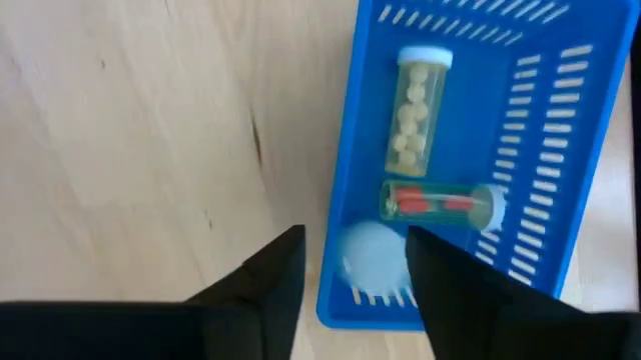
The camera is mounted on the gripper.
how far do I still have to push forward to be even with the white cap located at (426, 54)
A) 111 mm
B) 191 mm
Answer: A
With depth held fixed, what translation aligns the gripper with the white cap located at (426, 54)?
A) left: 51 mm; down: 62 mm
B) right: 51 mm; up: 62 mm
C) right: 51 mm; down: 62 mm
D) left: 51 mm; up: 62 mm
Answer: B
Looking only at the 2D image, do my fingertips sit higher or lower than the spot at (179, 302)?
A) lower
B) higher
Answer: B
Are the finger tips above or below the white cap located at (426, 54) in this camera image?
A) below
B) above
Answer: A
